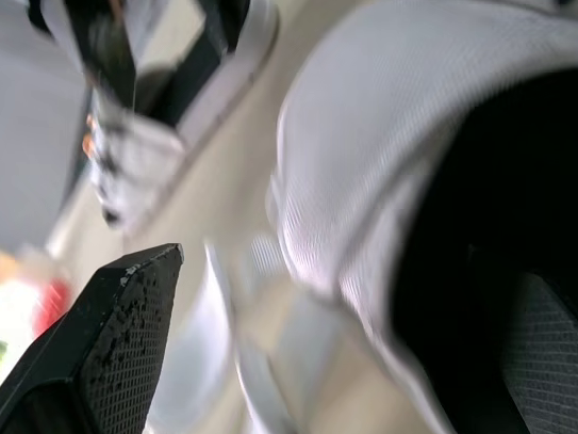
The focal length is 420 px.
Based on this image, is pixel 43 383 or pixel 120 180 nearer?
pixel 43 383

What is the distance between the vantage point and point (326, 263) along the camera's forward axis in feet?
0.289

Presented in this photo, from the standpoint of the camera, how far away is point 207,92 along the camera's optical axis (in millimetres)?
300

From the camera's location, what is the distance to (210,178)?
0.307 m

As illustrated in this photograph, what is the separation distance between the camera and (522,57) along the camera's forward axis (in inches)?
2.88

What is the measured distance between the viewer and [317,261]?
0.090 meters

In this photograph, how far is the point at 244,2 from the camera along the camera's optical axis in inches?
10.70

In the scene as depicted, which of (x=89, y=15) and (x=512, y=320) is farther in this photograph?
(x=89, y=15)

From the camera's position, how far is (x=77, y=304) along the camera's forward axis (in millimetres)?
65

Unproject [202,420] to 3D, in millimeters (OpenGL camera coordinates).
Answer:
(-46, -110, -221)

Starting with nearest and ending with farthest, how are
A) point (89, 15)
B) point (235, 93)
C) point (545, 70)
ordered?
point (545, 70), point (89, 15), point (235, 93)

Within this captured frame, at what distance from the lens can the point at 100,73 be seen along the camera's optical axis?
0.209 meters

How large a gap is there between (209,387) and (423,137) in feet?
0.639

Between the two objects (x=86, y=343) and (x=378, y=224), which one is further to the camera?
(x=378, y=224)

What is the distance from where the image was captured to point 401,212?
79 millimetres

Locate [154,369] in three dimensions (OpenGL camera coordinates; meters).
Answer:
(-0.026, -0.029, -0.080)

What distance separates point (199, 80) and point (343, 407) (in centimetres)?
24.7

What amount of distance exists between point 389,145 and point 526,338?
0.043 m

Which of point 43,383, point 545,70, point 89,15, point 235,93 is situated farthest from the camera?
point 235,93

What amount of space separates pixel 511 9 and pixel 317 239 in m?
0.059

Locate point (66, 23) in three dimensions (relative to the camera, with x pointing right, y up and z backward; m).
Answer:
(-0.106, 0.091, -0.198)
